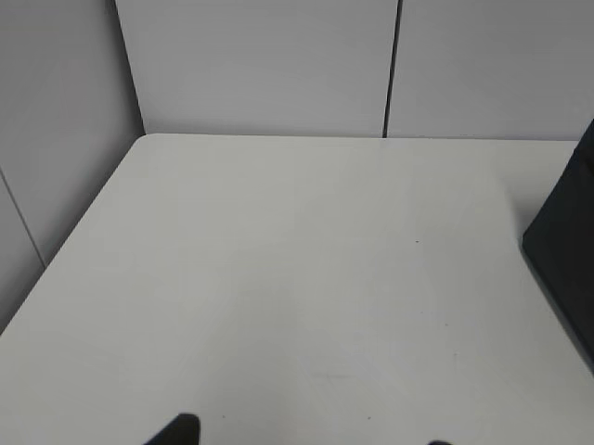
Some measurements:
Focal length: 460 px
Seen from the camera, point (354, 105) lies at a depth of 743 millimeters.
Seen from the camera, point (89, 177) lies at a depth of 684 millimeters.
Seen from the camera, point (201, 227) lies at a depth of 589 millimeters.
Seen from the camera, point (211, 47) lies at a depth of 703 millimeters.
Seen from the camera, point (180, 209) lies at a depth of 621 millimeters.
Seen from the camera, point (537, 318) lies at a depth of 464 millimeters.
